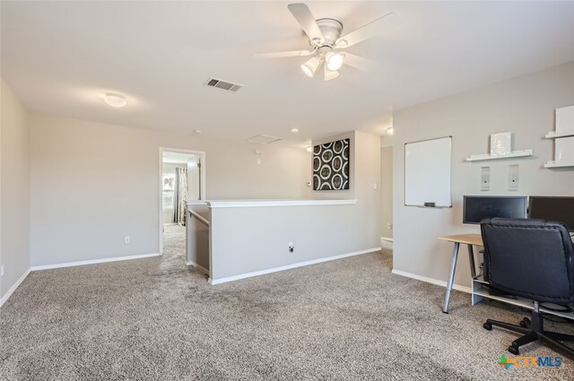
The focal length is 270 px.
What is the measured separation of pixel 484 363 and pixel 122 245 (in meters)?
5.12

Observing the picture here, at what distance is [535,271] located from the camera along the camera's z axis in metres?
1.82

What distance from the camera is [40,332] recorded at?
7.16 feet

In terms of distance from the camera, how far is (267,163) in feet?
21.4

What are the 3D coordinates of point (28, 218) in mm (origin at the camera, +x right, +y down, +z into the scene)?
(-3768, 405, 3918)

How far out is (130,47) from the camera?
223 cm

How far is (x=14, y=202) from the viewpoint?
10.7 ft

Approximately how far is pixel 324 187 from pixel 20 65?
4763 millimetres

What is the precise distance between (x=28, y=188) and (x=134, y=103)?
2.15 metres

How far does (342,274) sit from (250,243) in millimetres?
1357

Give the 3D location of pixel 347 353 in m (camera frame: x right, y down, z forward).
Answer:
(0.43, 1.15, 1.90)

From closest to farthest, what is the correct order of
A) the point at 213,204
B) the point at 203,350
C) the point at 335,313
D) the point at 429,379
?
the point at 429,379 → the point at 203,350 → the point at 335,313 → the point at 213,204

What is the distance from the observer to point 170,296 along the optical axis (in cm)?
297

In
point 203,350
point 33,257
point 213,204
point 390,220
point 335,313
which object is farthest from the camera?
point 390,220

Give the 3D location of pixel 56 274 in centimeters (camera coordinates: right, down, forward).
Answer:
(-323, 118, 377)

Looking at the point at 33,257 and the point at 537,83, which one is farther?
the point at 33,257

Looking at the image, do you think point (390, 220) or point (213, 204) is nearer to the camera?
point (213, 204)

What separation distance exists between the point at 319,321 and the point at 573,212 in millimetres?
2283

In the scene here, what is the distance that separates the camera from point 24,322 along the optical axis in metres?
2.35

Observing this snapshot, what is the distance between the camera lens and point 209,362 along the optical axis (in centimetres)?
180

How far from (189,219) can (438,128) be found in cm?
381

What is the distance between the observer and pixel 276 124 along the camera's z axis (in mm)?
4684

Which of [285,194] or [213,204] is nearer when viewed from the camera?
[213,204]
